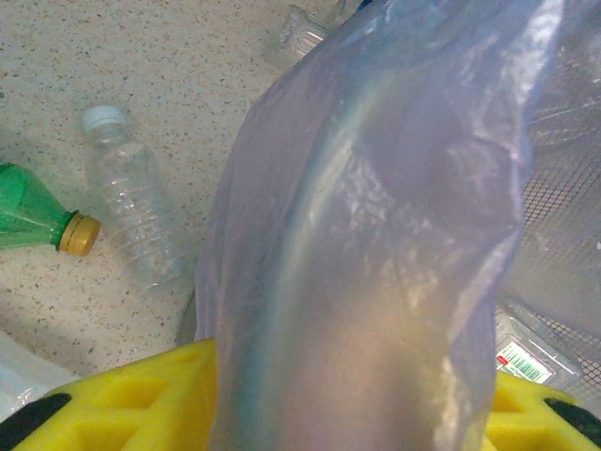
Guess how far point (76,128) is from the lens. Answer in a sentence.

From the look of it, point (76,128) is 31 cm from the camera.

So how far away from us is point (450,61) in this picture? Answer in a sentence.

The camera sees point (450,61) at a depth of 6 cm.

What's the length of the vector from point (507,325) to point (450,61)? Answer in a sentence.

The distance separating point (507,325) and point (450,61) is roughly 23 cm.

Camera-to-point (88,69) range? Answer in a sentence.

The distance between the lens and point (88,69) is 32 cm.

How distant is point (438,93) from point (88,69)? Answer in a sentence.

Measured in 3D, the distance from point (88,69) to point (438,93) is 36 cm.

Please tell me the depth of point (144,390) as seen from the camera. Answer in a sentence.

From the look of it, point (144,390) is 7 cm from the camera.

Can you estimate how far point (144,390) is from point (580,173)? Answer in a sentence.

The vector from point (580,173) to point (144,390) has a length of 21 cm.

